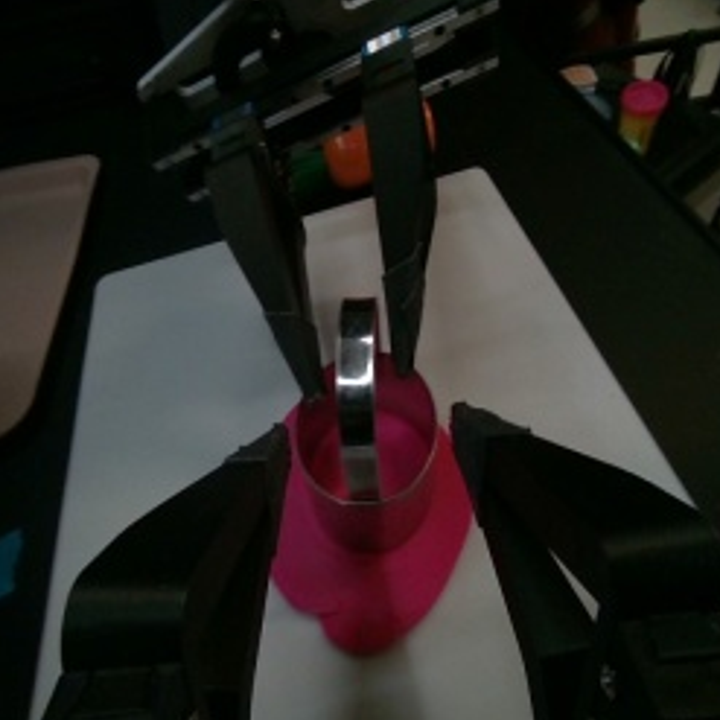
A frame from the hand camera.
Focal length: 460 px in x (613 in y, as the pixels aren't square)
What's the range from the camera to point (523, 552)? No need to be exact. I'd say 11 centimeters.
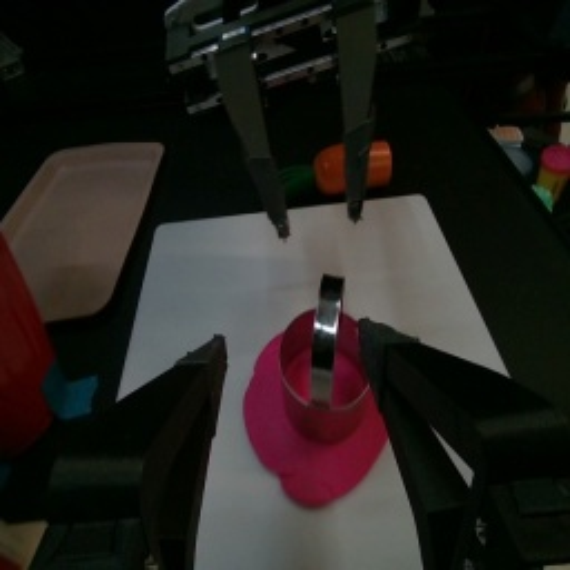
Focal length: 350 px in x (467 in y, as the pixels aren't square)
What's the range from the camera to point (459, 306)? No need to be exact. I'd say 26 centimeters.
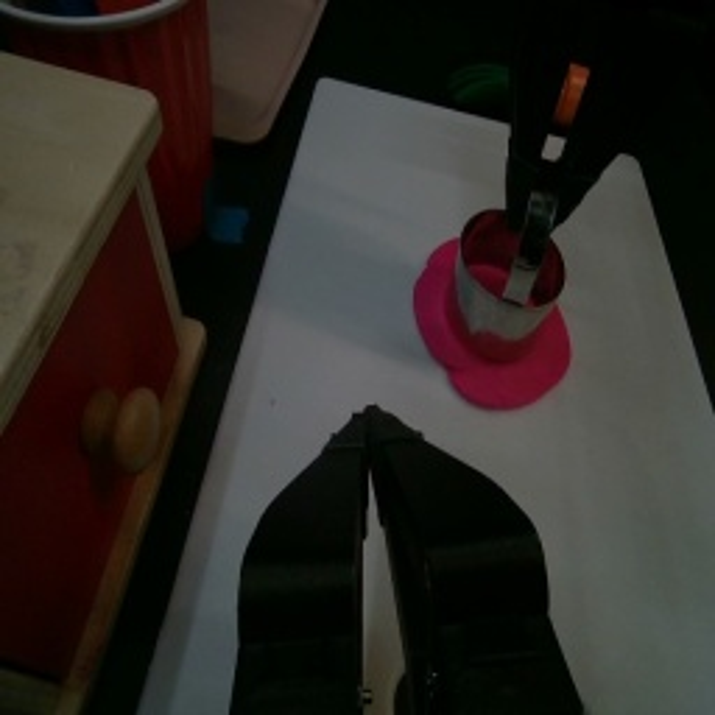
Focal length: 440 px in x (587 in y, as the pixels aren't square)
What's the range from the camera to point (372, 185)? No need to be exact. I'd say 30 centimeters.
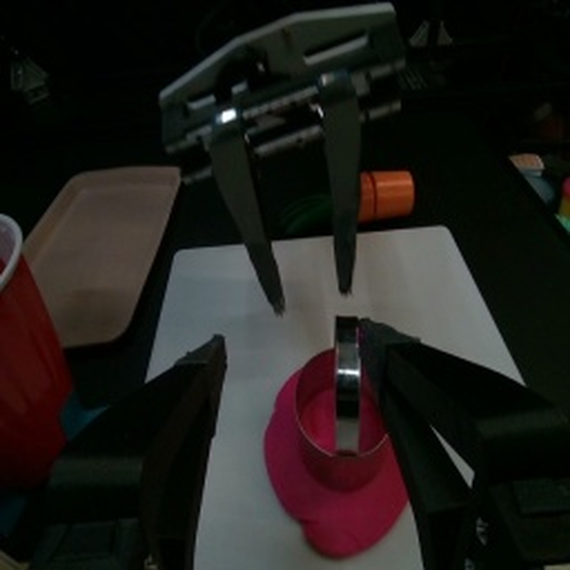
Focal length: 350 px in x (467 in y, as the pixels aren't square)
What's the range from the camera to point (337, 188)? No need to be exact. I'd say 19 centimeters.
